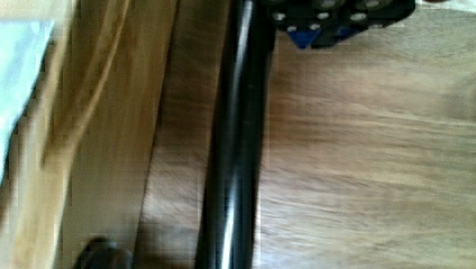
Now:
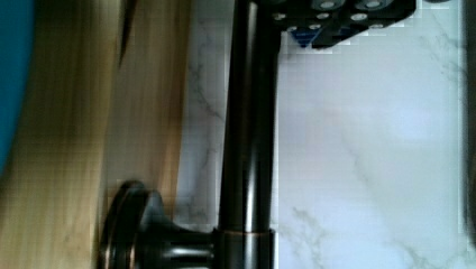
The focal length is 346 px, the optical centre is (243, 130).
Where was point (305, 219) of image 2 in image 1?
out of view
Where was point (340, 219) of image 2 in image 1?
out of view
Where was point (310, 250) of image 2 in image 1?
out of view
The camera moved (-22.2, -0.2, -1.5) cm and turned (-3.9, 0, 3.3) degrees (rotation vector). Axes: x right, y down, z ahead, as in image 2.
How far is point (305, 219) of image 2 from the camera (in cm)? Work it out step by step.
Match in image 1: out of view, so can't triangulate
Depth by eye ≈ 23.0 cm
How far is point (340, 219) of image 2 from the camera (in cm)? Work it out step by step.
Match in image 1: out of view, so can't triangulate
Depth by eye ≈ 23.0 cm
